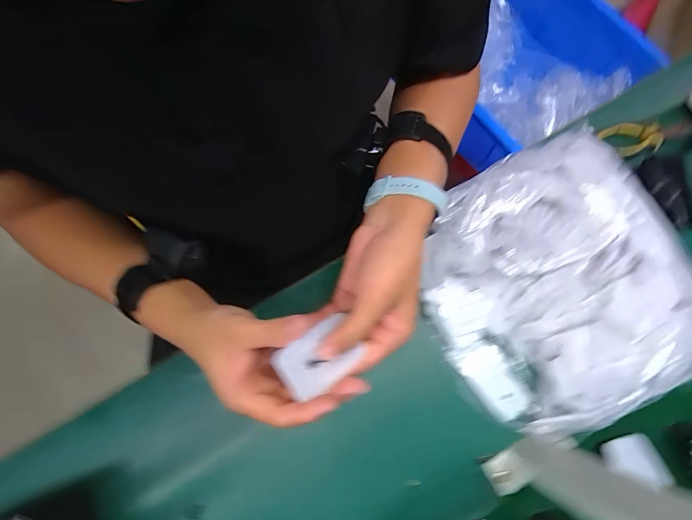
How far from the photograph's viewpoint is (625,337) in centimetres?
37.7

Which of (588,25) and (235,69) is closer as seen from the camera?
(235,69)

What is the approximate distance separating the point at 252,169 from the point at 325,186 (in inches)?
3.69

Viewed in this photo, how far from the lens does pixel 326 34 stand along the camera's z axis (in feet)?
1.440

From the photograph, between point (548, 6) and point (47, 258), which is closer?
point (47, 258)

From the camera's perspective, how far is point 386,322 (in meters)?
0.283

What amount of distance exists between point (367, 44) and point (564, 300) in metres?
0.379

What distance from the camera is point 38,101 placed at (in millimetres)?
311

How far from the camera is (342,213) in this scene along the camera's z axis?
480 mm

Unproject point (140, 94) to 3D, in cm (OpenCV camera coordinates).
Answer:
(-21.1, -16.9, 37.8)

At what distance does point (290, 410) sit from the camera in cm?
25.4

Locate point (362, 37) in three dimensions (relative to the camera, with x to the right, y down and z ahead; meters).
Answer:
(0.020, -0.262, 0.433)

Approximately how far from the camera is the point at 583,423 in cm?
37.9

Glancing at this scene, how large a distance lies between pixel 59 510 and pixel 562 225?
24.17 inches

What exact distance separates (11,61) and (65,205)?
0.380 feet

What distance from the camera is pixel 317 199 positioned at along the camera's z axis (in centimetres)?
47.5

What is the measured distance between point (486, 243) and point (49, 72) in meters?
0.462

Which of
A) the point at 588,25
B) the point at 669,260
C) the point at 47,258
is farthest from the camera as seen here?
the point at 588,25

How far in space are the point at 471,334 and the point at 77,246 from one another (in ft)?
1.429

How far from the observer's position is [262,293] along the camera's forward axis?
0.421m

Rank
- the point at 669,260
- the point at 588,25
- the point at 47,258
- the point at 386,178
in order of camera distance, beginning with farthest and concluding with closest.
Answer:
the point at 588,25
the point at 669,260
the point at 47,258
the point at 386,178

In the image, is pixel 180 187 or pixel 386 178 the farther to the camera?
pixel 180 187

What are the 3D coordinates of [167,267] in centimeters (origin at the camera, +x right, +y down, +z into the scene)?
(-17.5, 0.8, 35.4)
